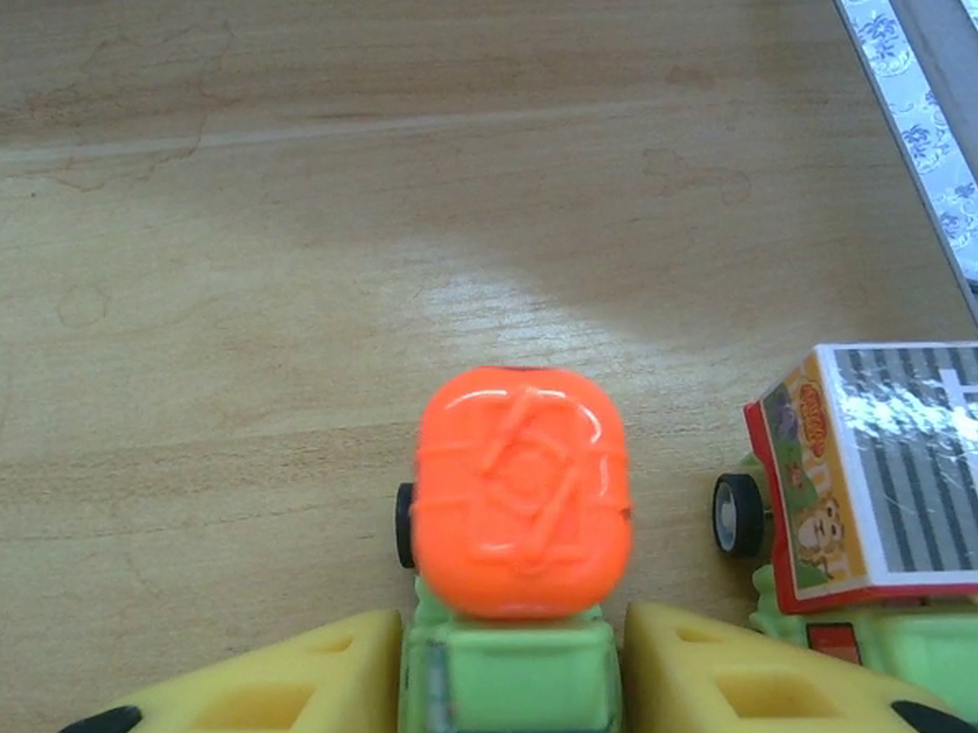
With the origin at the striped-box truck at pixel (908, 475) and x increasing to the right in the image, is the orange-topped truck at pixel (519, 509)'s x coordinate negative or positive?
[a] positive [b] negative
[b]
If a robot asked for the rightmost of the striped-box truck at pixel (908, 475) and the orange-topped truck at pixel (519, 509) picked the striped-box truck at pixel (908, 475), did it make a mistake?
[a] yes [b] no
[b]
